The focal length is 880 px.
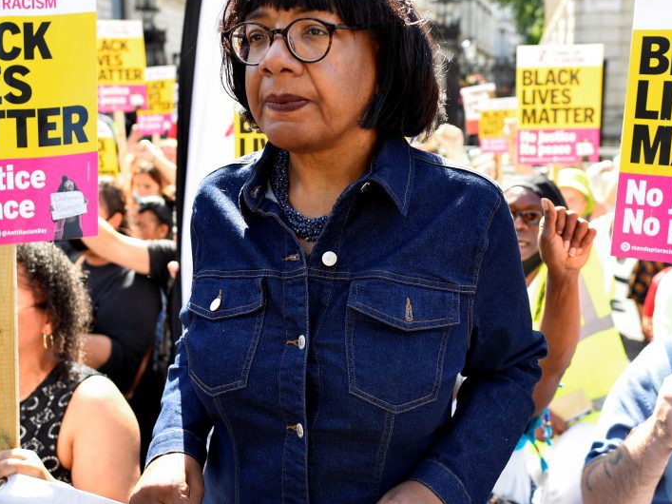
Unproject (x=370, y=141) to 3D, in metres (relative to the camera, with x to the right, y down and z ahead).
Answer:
(0.07, -0.23, 1.79)

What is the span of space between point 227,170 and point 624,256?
885mm

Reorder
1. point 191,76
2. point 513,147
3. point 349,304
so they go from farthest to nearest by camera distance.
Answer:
point 513,147 → point 191,76 → point 349,304

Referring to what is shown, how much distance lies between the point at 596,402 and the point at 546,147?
3592 mm

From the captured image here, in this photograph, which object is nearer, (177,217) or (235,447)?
(235,447)

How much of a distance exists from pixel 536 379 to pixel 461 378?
534mm

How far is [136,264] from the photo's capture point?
423cm

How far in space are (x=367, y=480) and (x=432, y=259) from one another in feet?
1.42

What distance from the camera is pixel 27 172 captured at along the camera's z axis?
6.91ft

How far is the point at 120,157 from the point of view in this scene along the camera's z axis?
8314mm

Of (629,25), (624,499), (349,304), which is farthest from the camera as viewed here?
(629,25)

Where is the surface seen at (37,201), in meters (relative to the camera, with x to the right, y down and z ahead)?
(-0.72, -0.12, 2.10)

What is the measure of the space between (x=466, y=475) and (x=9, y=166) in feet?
4.21

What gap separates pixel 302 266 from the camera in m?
1.66

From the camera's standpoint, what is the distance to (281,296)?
5.43 feet

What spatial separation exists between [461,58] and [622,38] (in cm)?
671

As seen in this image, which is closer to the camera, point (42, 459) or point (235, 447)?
point (235, 447)

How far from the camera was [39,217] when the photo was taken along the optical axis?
2.10m

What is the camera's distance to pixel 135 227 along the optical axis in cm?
529

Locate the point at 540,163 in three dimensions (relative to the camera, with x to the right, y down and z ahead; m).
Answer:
(1.60, -0.70, 6.96)

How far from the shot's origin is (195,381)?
1724 mm

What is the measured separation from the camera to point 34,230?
2095 millimetres
